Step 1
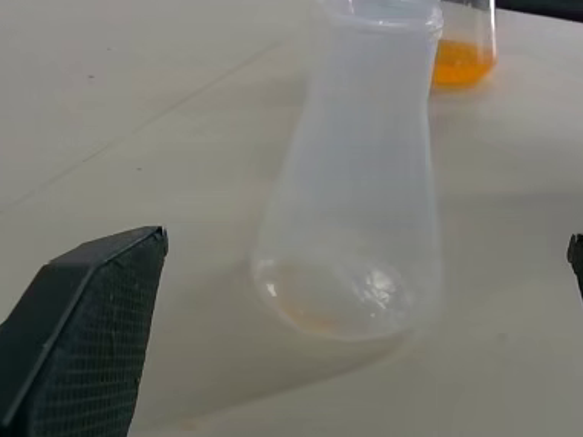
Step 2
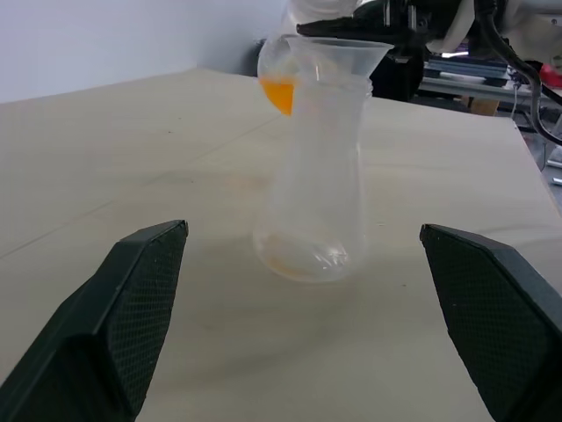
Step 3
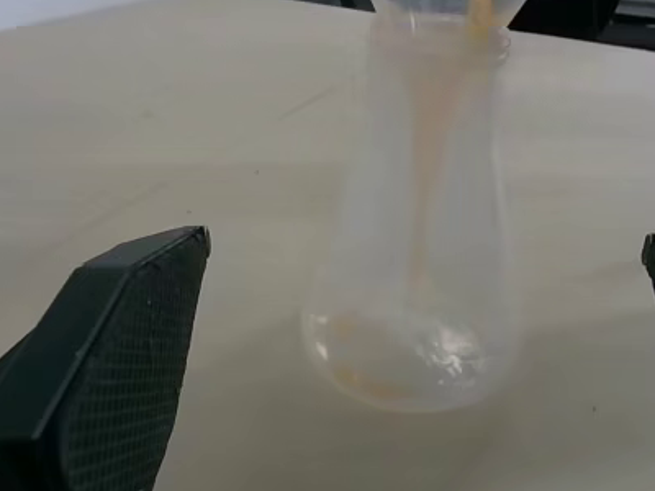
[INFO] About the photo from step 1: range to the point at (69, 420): 66 mm
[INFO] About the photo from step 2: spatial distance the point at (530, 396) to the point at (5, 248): 338 mm
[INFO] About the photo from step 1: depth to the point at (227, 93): 484 mm
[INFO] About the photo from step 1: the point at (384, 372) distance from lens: 242 mm
